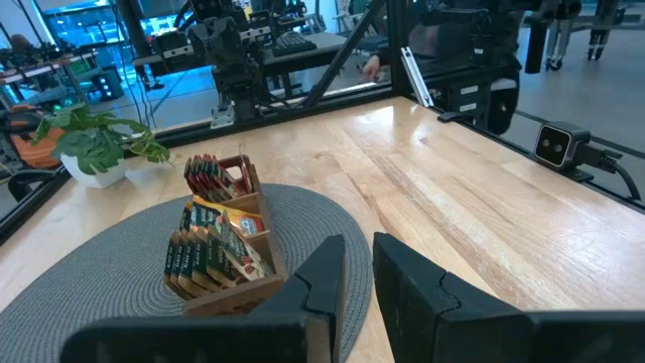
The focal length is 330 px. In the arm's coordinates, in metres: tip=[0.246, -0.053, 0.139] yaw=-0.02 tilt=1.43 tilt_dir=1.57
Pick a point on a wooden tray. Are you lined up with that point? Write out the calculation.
Wooden tray: pixel (237, 295)
Going straight down, the gripper lands: below the picture
Offset right in the picture: about -0.089 m
Offset up in the picture: about 0.079 m
Picture right, in the arm's axes = (cos(yaw), sin(yaw)) = (cos(-0.02), sin(-0.02)) = (1.000, -0.020)
Picture up, in the arm's axes = (-sin(yaw), cos(yaw)) = (0.020, 1.000)
Move = offset right * picture right + offset up * picture up = -0.089 * (1.000, -0.020) + 0.079 * (0.020, 1.000) = (-0.087, 0.081) m
New position = tip + move = (0.246, -0.053) + (-0.087, 0.081) = (0.159, 0.028) m
Length of the move = sqrt((-0.087)^2 + 0.081^2) = 0.119 m
Lined up (within 0.02 m)? 0.119 >= 0.02, so no
